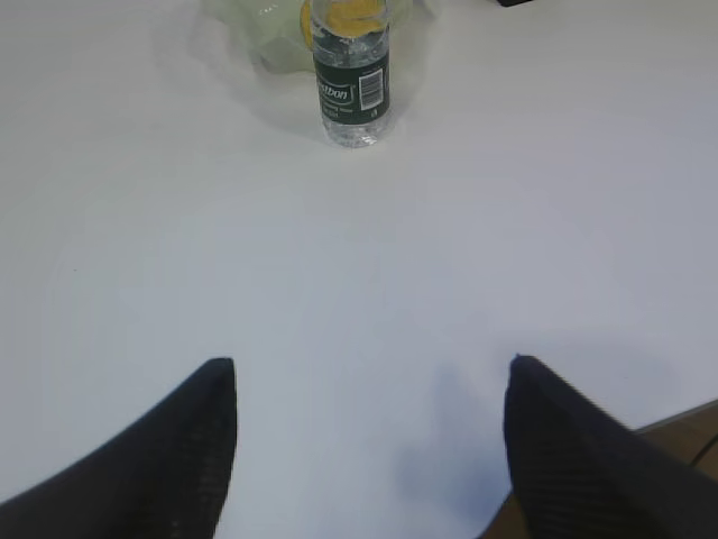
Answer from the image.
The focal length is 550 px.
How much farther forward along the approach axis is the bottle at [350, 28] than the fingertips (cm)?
31.9 centimetres

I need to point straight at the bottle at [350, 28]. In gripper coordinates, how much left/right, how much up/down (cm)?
1.0 centimetres left and 7.9 centimetres up

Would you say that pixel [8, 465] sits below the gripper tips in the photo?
yes

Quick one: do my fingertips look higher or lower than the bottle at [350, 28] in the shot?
lower

